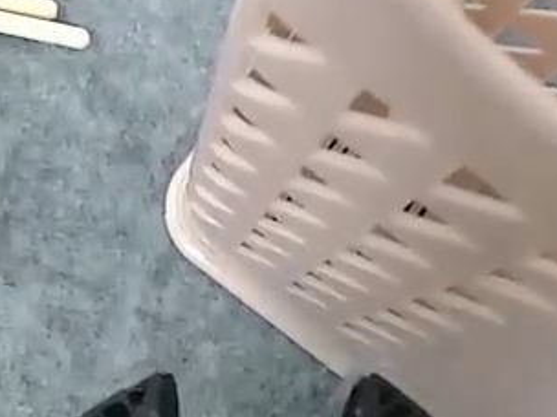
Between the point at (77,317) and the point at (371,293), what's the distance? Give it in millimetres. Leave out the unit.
91
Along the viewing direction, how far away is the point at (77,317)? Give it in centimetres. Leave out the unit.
21.8
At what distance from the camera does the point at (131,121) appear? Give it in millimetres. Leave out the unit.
235
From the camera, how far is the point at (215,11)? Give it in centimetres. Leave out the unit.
24.9
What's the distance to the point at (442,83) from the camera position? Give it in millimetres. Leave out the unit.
89
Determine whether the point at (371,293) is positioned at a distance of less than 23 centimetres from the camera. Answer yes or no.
yes
